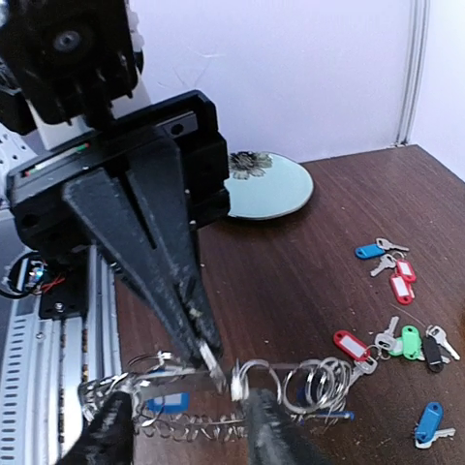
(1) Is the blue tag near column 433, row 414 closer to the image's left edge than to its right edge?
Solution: no
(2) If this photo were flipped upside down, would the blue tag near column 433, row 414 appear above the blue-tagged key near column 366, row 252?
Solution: yes
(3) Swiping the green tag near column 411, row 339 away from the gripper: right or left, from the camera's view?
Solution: right
